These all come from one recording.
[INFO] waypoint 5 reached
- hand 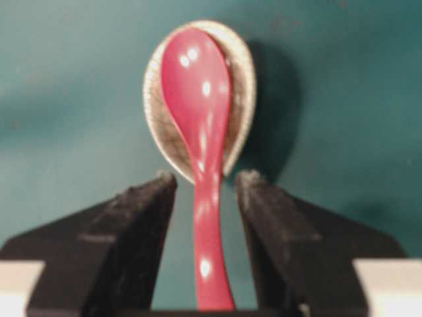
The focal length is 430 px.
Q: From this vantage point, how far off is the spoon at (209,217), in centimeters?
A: 19.0 cm.
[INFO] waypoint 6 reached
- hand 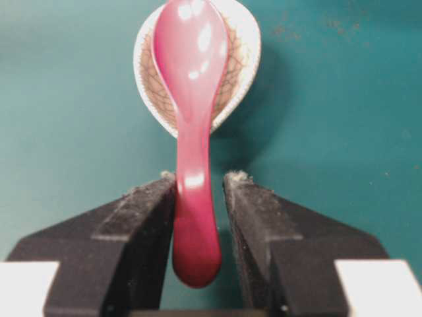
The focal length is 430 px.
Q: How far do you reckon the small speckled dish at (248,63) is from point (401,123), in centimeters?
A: 8.0 cm.
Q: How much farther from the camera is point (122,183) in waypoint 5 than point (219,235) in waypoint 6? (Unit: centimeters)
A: 6.8 cm.
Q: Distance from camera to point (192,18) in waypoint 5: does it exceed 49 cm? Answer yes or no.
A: No.
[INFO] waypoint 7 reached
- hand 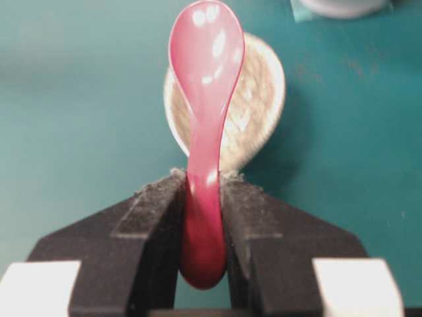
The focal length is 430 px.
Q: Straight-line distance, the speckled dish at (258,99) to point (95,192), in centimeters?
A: 10.2 cm.
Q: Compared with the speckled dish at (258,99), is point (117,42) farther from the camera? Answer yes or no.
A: Yes.
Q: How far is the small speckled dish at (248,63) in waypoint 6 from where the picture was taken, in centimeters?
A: 20.7 cm.
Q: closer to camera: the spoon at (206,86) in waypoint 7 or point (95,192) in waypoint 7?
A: The spoon at (206,86) in waypoint 7.
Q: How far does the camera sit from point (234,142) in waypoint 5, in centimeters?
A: 20.8 cm.
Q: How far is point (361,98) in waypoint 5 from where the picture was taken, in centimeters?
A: 21.0 cm.
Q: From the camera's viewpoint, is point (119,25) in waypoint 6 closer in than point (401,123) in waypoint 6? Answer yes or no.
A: No.
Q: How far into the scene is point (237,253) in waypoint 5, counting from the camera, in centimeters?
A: 22.0 cm.
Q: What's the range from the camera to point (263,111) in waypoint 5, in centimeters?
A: 23.2 cm.
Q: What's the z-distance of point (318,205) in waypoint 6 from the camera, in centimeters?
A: 19.3 cm.
